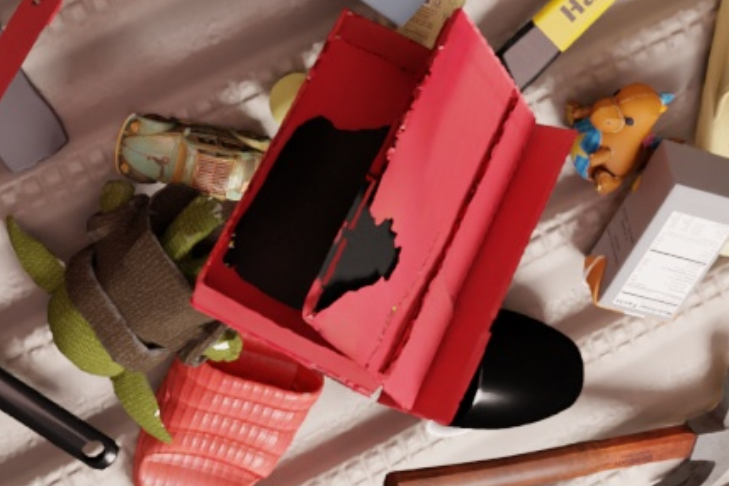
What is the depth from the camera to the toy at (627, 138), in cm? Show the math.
Edge pixels: (621, 87), (621, 186)
True size across the view: about 7.0 cm
Size in pixels = 186 - 87 = 99 px
Focal length: about 1560 px
Distance = focal length * true size / size in pixels = 1560 * 7.0 / 99 = 110.3 cm
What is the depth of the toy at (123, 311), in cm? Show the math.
Edge pixels: (166, 186), (166, 443)
True size across the view: about 16.6 cm
Size in pixels = 443 - 186 = 257 px
Distance = focal length * true size / size in pixels = 1560 * 16.6 / 257 = 100.8 cm
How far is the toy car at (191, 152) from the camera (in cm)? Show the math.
Edge pixels: (115, 142), (255, 170)
True size across the view: about 9.5 cm
Size in pixels = sqrt((255 - 115)^2 + (170 - 142)^2) = 143 px
Distance = focal length * true size / size in pixels = 1560 * 9.5 / 143 = 103.6 cm
